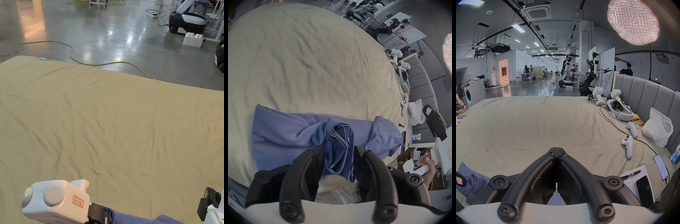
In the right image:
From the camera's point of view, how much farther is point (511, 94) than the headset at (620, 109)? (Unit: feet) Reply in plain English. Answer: Relative to the camera, point (511, 94) is deeper than the headset at (620, 109) by 7.2 feet.
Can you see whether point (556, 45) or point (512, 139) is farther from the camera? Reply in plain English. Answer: Checking point (556, 45) against point (512, 139), the farther from the camera turns out to be point (556, 45).
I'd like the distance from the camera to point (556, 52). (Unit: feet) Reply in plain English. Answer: The distance from the camera to point (556, 52) is 19.2 feet.
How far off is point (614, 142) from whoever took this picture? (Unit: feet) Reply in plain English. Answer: Relative to the camera, point (614, 142) sits at a depth of 1.2 feet.
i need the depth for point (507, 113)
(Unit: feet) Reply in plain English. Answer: In this image, the depth of point (507, 113) is roughly 1.7 feet.
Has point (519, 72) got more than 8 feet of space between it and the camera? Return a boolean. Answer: true
